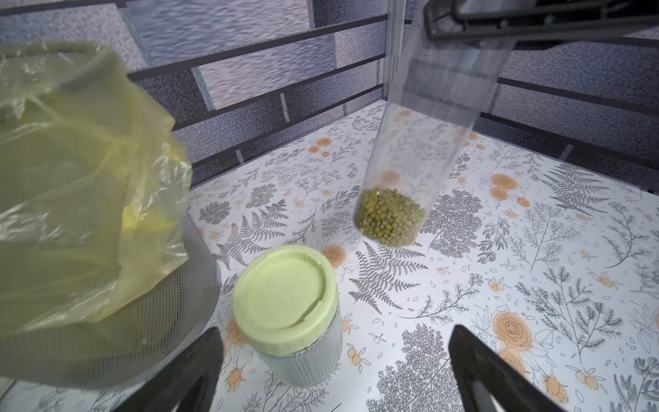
The lime-lidded jar at [287, 316] or the tall jar at [385, 215]: which is farther from the fingertips of the gripper?
1) the tall jar
2) the lime-lidded jar
=> 1) the tall jar
Across the image, toward the yellow plastic bag at [97, 172], which way does the tall jar at [385, 215] need to go? Left or right?
1) left
2) right
=> 1) left
Considering only the image's vertical axis, to reach the yellow plastic bag at [97, 172], which way does the lime-lidded jar at [287, 316] need to move?
1) up
2) down
=> 1) up
